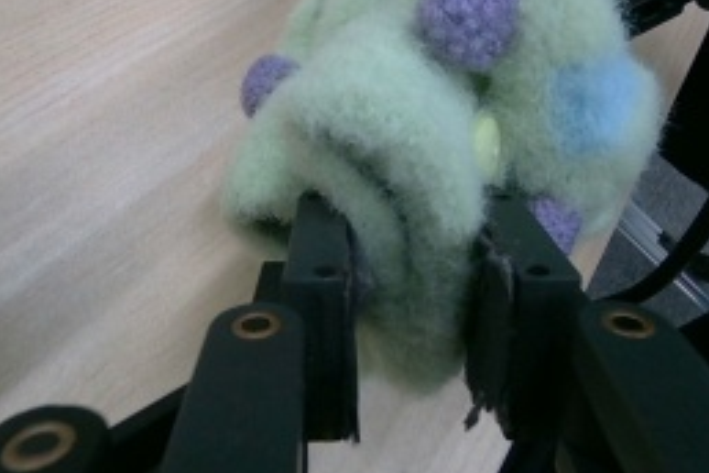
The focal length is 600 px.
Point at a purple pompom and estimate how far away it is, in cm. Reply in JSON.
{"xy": [468, 6], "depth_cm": 8.8}
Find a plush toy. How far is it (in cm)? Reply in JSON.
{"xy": [452, 83], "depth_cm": 9.2}
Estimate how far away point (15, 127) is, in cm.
13.5
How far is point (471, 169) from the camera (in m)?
0.090
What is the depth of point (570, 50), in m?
0.088
